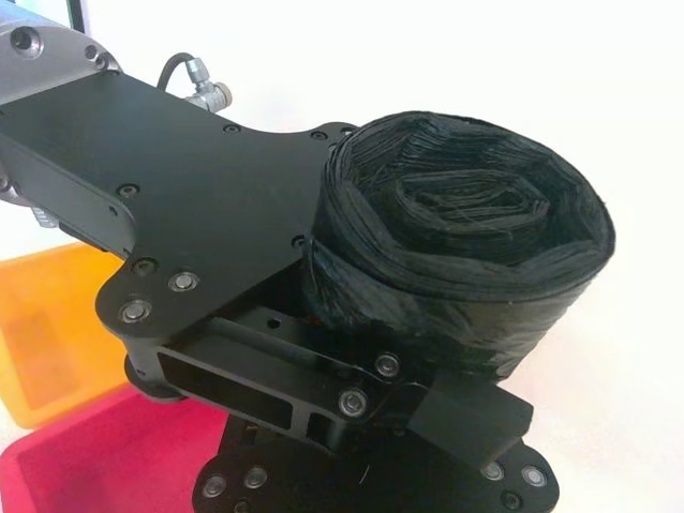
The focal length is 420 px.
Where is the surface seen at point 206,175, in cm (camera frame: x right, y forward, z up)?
(-3.3, 10.3, 2.0)

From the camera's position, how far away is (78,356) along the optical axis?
39.2cm

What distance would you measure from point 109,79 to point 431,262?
0.114 meters

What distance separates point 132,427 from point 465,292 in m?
0.348

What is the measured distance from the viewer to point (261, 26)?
35.0 cm

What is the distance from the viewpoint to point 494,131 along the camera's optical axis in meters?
0.102

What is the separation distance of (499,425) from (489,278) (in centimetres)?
2.9

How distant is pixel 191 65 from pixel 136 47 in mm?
487

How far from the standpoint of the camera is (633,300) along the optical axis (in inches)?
7.89

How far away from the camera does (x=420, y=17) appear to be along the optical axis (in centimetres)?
24.3

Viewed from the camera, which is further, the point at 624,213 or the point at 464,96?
the point at 464,96

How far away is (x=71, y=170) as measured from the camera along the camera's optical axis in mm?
100

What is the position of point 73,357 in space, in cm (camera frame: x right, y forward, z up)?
(-25.0, 39.0, -9.4)

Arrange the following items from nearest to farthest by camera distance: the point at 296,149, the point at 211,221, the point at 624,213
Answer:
the point at 211,221, the point at 296,149, the point at 624,213

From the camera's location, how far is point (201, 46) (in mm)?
424

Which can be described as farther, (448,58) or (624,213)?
(448,58)

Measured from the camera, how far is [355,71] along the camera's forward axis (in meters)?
0.294

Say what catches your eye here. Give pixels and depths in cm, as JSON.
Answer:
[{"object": "roll", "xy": [460, 268], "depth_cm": 8.0}]
